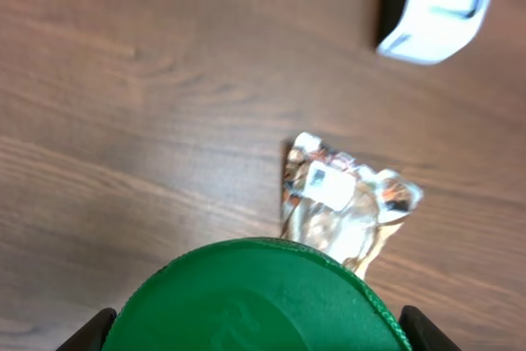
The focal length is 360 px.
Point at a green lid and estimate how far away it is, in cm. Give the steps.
Pixel: (252, 323)
Endpoints: (116, 320), (393, 319)
Span in the image = √((393 − 116)² + (320 − 319)²) = 277 px
Actual span ≈ 5.7 cm
Depth = focal length × actual span ÷ span in the image = 360 × 5.7 ÷ 277 = 7.4 cm
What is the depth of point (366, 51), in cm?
42.6
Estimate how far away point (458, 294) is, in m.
0.465
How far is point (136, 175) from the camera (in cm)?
36.1
